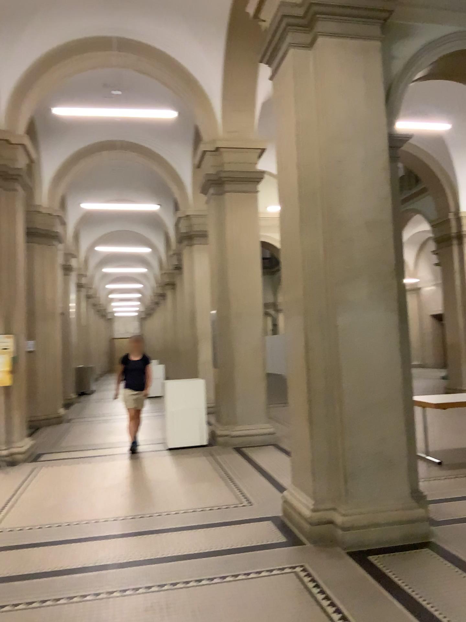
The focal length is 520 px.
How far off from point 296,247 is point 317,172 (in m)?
0.63

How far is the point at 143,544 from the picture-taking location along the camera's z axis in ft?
13.0

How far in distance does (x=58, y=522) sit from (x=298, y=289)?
2913 millimetres

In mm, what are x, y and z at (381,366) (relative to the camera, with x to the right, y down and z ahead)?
(1144, 448, 4031)

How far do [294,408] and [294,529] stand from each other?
0.94m

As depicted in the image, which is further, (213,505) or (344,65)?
(213,505)

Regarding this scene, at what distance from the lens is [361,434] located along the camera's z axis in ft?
12.9

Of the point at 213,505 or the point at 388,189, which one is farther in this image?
the point at 213,505

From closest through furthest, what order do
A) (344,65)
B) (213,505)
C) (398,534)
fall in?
(398,534)
(344,65)
(213,505)

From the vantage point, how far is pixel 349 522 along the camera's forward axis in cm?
380

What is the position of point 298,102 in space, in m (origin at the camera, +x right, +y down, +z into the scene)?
(0.53, -1.71, 4.29)

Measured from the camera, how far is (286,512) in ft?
14.2

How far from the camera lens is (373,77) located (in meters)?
4.24

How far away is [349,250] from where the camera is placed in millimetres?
4043

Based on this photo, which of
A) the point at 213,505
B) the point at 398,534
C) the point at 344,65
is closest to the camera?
the point at 398,534

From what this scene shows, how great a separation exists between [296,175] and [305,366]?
1605mm

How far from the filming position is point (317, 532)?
3.90 metres

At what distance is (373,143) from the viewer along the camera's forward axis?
422cm

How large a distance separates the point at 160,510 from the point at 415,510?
2218 millimetres

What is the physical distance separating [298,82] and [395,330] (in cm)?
217

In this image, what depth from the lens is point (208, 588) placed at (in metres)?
3.23

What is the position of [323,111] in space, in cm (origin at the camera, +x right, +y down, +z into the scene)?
(72, -159, 418)

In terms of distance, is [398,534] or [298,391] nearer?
[398,534]
